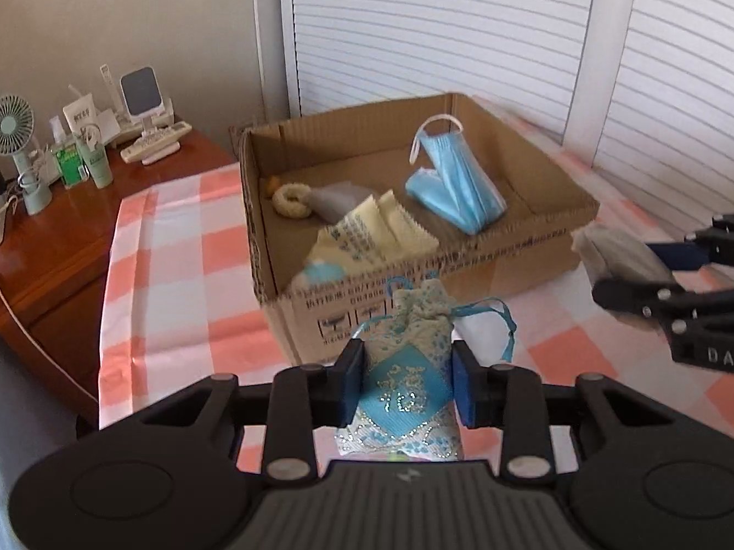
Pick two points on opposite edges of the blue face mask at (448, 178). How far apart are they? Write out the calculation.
Actual size ≈ 6.7 cm
Edge pixels: (414, 198), (477, 162)
Apparent size = √((477 − 414)² + (198 − 162)²) = 73 px
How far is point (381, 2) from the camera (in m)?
0.66
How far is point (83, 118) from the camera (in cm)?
45.2
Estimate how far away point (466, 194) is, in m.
0.34
